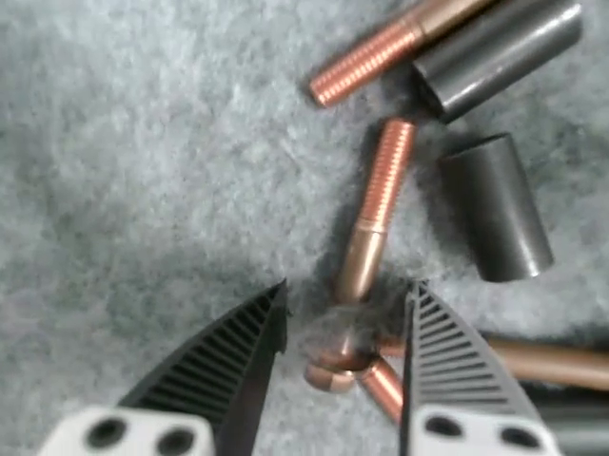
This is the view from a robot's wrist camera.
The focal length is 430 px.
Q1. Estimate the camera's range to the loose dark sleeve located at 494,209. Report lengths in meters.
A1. approximately 0.10 m

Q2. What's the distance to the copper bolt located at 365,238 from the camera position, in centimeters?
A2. approximately 11 cm

